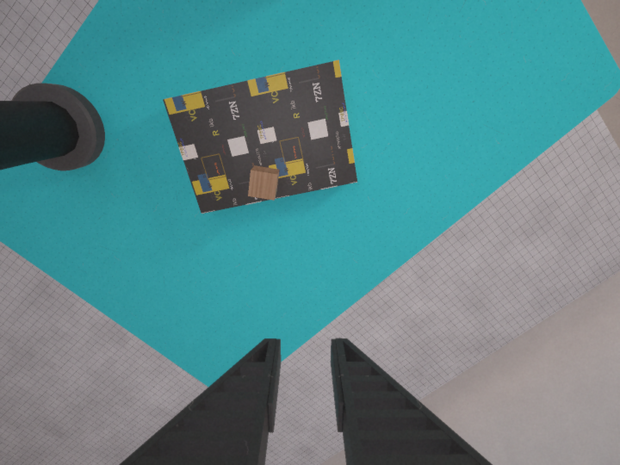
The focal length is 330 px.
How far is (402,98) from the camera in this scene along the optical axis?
366 mm

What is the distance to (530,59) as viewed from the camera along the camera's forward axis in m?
0.35

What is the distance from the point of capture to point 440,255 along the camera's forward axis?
436mm

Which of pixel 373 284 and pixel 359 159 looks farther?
pixel 373 284

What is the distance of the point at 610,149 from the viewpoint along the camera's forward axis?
390 millimetres

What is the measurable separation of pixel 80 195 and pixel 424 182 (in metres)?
0.41

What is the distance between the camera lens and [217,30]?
340 millimetres

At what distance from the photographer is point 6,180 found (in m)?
0.39

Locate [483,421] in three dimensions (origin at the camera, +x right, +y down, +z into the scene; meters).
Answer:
(0.262, 0.285, 0.501)

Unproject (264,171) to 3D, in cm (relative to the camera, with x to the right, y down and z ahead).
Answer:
(-4.6, -6.2, 33.8)

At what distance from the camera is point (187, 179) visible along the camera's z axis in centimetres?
39.5

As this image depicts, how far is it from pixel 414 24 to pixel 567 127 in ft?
0.70

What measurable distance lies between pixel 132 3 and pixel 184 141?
0.14 m

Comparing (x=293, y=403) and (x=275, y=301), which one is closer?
(x=275, y=301)

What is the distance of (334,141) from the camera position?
35.2 cm

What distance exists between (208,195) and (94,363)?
335mm

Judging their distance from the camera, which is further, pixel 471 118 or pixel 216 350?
pixel 216 350
